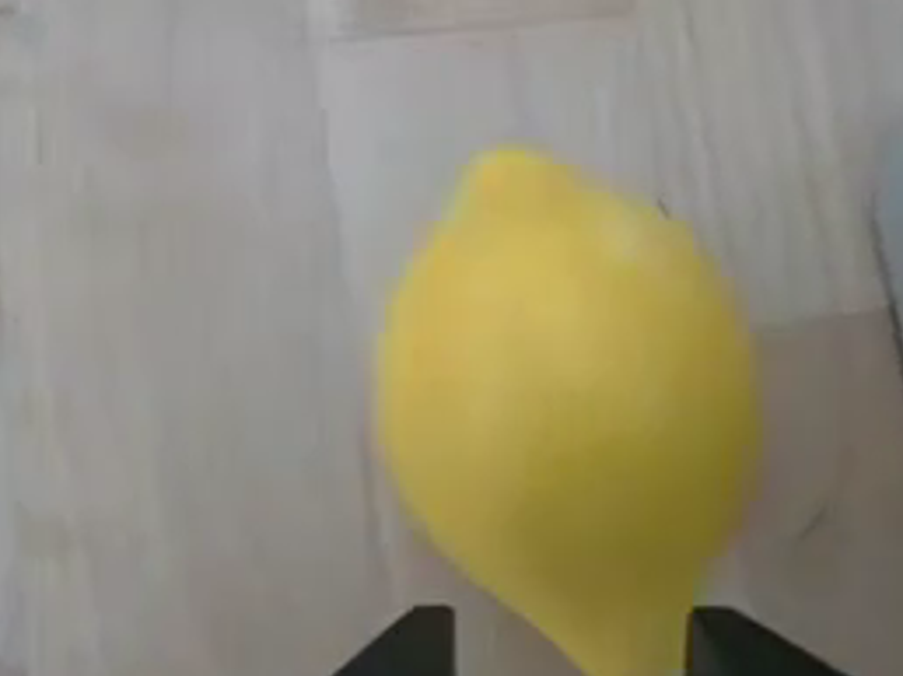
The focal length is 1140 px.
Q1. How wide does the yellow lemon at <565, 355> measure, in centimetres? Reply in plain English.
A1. The yellow lemon at <565, 355> has a width of 4 cm.

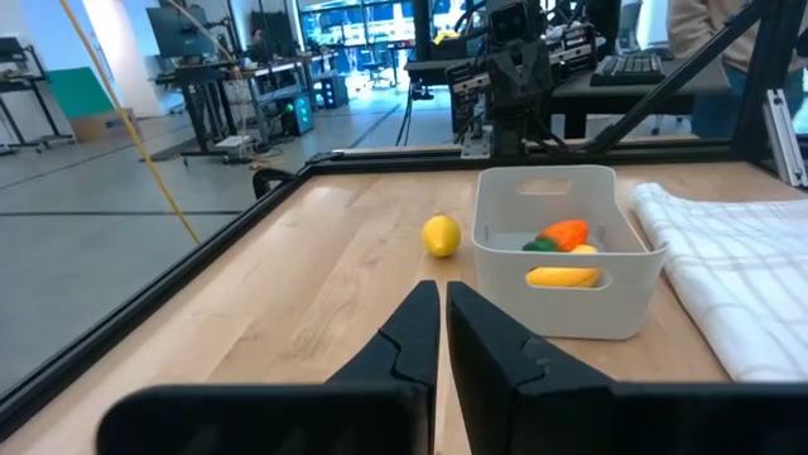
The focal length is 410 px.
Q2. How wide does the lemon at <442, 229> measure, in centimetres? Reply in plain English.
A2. The lemon at <442, 229> has a width of 4 cm.

